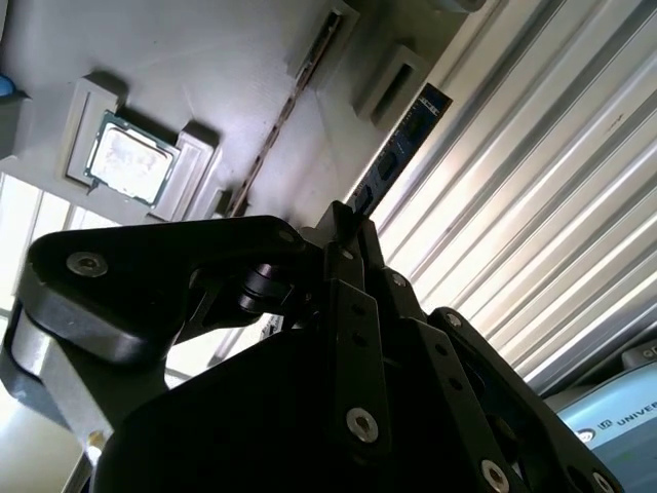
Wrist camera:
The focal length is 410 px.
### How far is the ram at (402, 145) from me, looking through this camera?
5.5 inches

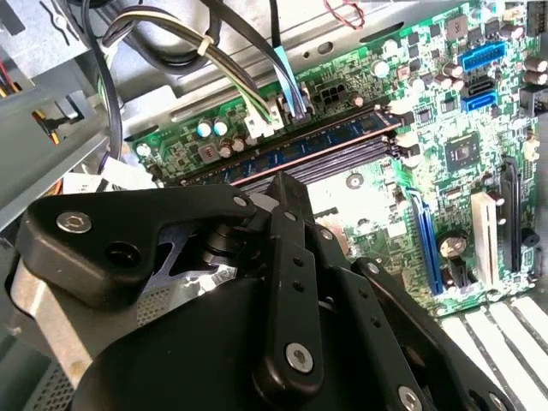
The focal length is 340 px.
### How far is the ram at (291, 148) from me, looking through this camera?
7.6 inches

